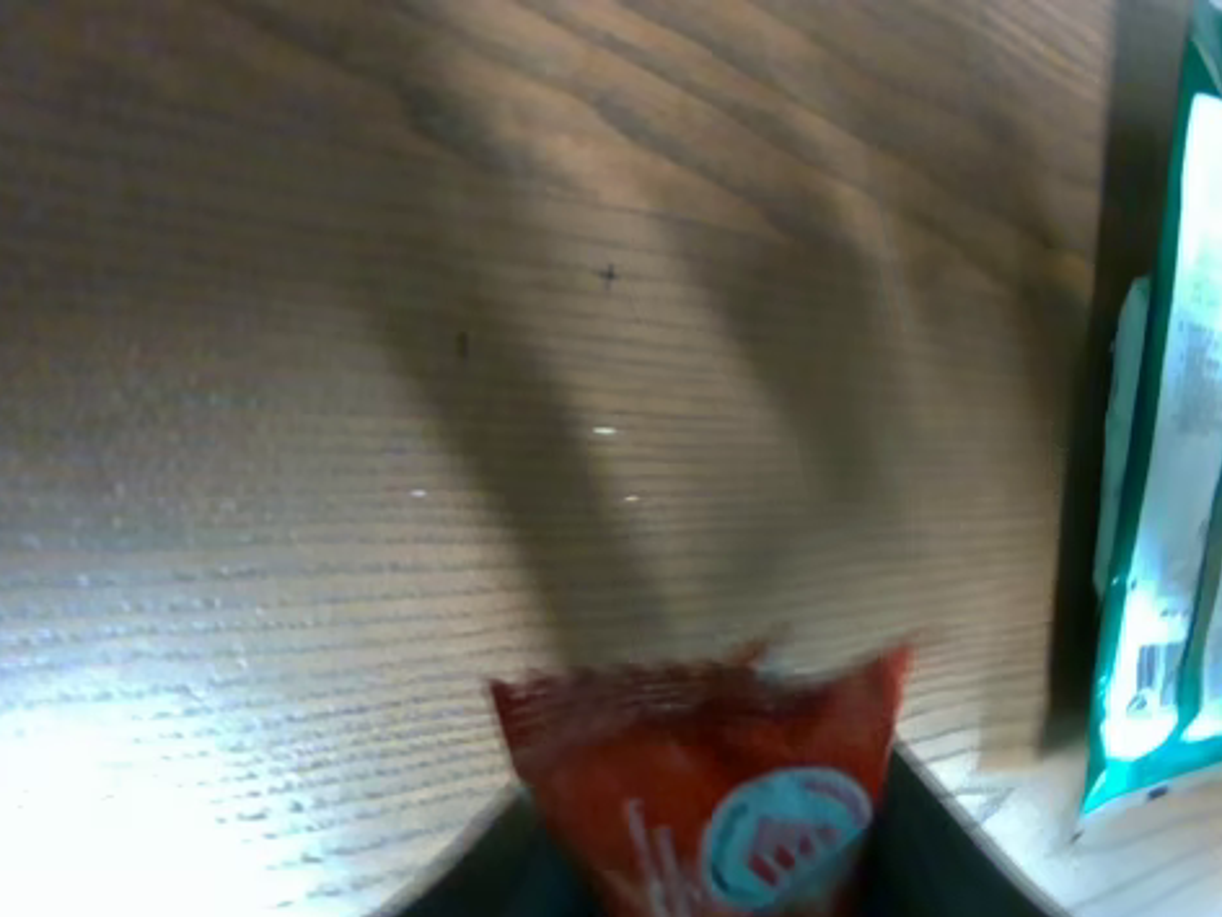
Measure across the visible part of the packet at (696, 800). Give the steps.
True size ~ 2.9 cm
Edges: (543, 810), (881, 788)
Size in pixels = sqrt((881 - 543)**2 + (810 - 788)**2) = 339 px
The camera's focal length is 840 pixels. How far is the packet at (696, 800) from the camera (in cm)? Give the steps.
Depth = focal length * true size / size in pixels = 840 * 2.9 / 339 = 7.2 cm
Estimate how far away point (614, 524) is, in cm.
20.1
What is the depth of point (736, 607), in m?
0.227
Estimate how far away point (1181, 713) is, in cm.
33.6
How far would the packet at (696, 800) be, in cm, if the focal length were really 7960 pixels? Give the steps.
Depth = focal length * true size / size in pixels = 7960 * 2.9 / 339 = 68.1 cm
